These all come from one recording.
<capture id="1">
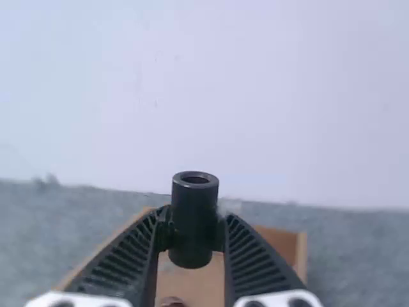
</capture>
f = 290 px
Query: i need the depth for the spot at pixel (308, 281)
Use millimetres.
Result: 241mm
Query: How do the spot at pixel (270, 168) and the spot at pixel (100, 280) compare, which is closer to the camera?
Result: the spot at pixel (100, 280)
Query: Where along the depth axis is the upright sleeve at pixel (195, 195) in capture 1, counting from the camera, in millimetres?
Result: 103mm
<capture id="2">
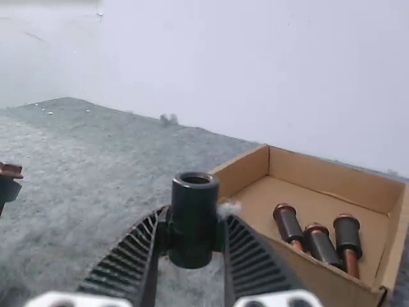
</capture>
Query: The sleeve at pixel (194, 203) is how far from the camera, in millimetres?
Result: 102mm
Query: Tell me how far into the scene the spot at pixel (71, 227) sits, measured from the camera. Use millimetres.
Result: 245mm
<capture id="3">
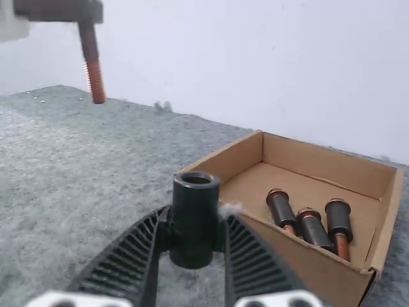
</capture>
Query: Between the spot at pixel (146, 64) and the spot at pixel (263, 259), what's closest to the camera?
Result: the spot at pixel (263, 259)
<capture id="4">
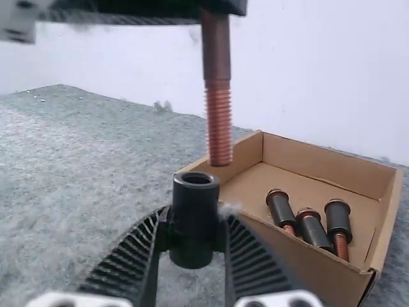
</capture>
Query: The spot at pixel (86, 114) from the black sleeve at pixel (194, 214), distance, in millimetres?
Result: 437mm
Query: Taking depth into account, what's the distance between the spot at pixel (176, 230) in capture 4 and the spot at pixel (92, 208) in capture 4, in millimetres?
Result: 170mm
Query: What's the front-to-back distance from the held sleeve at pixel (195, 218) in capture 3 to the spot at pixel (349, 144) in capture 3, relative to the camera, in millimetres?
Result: 297mm
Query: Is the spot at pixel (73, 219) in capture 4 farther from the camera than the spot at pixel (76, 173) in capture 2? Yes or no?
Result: no
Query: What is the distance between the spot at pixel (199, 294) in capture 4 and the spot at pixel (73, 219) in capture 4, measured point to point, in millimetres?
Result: 127mm
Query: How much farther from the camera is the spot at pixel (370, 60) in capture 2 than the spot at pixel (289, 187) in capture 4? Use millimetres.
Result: 52mm
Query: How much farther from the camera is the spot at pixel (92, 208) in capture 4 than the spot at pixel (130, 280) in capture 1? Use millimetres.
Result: 175mm
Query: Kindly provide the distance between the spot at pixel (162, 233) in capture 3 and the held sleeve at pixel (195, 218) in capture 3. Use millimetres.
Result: 14mm
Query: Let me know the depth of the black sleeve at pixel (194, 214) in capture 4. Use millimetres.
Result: 109mm
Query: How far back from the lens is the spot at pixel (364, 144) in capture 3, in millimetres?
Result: 391mm
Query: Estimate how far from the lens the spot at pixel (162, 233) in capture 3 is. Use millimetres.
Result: 107mm
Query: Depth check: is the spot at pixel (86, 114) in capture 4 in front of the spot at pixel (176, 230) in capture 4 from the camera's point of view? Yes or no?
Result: no
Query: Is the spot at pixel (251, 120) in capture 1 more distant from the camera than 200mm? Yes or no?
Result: yes
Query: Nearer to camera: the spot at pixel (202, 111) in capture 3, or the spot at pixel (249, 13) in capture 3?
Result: the spot at pixel (249, 13) in capture 3
